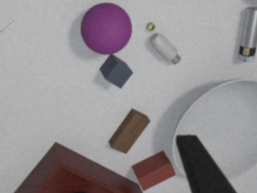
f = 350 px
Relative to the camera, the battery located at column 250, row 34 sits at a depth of 45 cm.
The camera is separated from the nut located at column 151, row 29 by 42 cm.
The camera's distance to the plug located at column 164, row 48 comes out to 42 cm.
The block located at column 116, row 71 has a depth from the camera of 40 cm.
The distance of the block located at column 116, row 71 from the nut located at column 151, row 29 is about 7 cm.
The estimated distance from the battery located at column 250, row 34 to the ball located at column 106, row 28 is 21 cm.
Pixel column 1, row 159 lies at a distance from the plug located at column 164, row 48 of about 25 cm.
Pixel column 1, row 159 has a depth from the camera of 45 cm.
